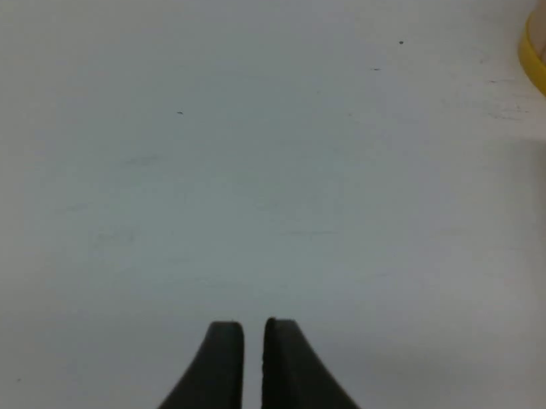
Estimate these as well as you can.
Q1. distance camera the point at 111,162
[a] 22.5cm
[b] 33.0cm
[c] 10.5cm
[d] 15.4cm
A1. [b] 33.0cm

Q2. distance camera the point at 493,190
[a] 34.5cm
[b] 59.5cm
A2. [a] 34.5cm

Q3. distance camera the point at 11,274
[a] 11.0cm
[b] 26.7cm
[c] 17.2cm
A3. [b] 26.7cm

Q4. distance camera the point at 536,268
[a] 30.5cm
[b] 55.0cm
A4. [a] 30.5cm

Q5. distance camera the point at 207,194
[a] 48.2cm
[b] 31.9cm
A5. [b] 31.9cm

